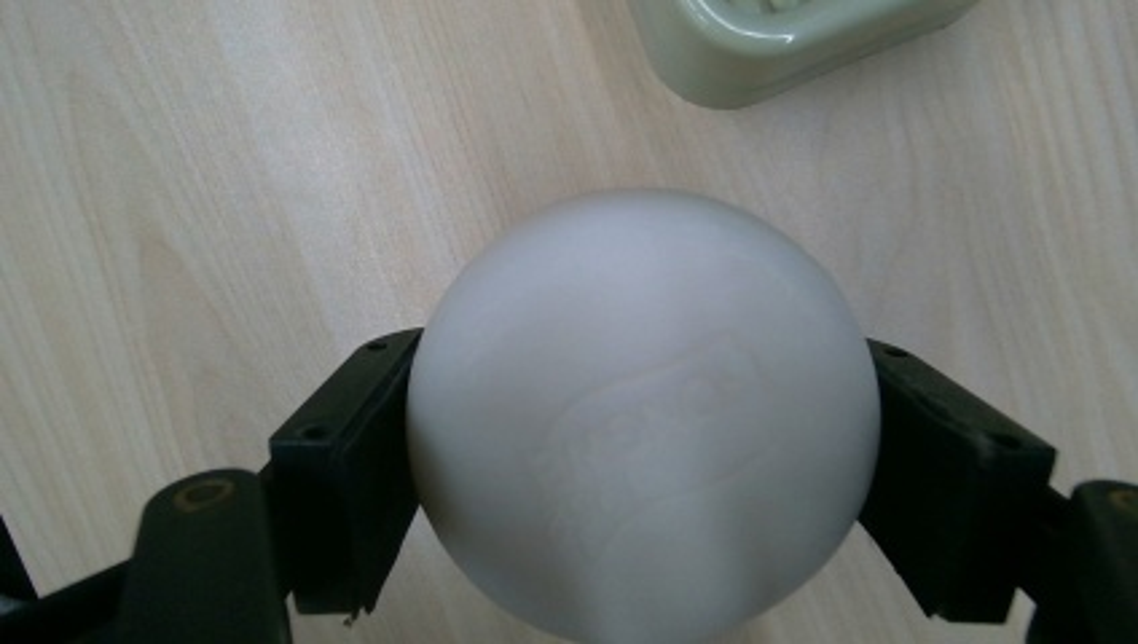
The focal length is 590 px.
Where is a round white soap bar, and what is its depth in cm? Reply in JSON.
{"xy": [642, 403], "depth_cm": 6.6}
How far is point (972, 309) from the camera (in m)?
0.146
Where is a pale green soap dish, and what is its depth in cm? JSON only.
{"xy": [736, 49], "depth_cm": 11.0}
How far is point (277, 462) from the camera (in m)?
0.063
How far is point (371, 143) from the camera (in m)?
0.147
